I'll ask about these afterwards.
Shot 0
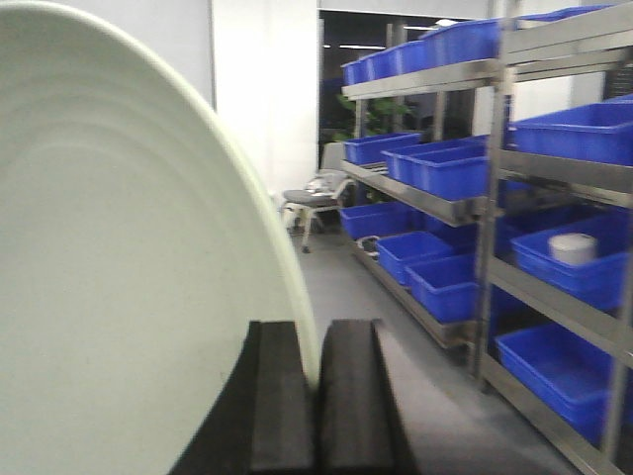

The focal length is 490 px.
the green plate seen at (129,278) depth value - 15.1cm
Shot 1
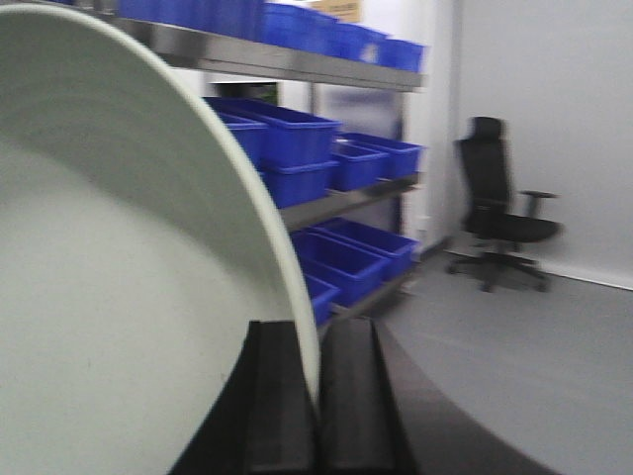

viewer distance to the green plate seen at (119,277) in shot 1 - 15.6cm
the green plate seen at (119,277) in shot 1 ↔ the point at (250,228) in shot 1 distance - 5.7cm
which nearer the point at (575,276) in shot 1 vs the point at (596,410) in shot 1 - The point at (596,410) in shot 1
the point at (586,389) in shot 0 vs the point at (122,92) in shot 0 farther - The point at (586,389) in shot 0
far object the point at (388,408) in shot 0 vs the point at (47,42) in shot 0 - The point at (47,42) in shot 0
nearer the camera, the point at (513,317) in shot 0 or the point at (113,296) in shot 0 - The point at (113,296) in shot 0
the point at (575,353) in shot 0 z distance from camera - 186.7cm
